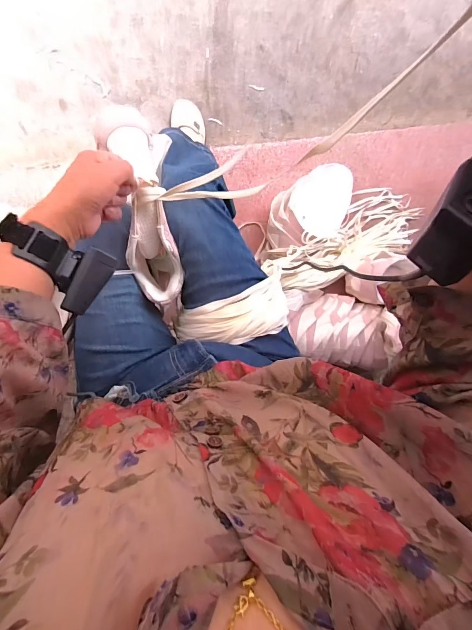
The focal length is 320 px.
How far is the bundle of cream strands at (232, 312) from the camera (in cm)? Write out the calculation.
Opposite edges: (176, 337), (285, 295)
Actual span across the line of sight ≈ 17.9 cm
Apparent span = √((285 − 176)² + (337 − 295)²) = 117 px
Distance = focal length × actual span ÷ apparent span = 320 × 17.9 ÷ 117 = 49.0 cm
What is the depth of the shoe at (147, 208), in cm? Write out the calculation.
Opposite edges: (113, 104), (165, 307)
Actual span across the line of sight ≈ 28.3 cm
Apparent span = √((165 − 113)² + (307 − 104)²) = 210 px
Distance = focal length × actual span ÷ apparent span = 320 × 28.3 ÷ 210 = 43.1 cm
